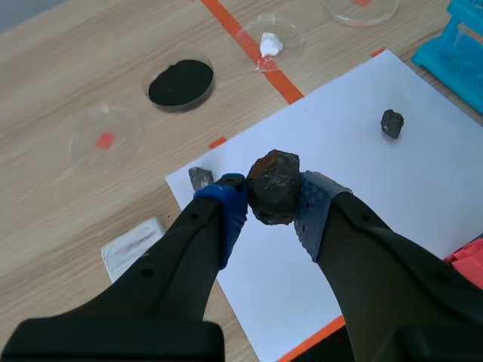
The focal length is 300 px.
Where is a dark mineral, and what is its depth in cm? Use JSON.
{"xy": [274, 179], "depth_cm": 12.6}
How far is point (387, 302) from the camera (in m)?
0.084
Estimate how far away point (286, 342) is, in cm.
23.8
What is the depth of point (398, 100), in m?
0.313
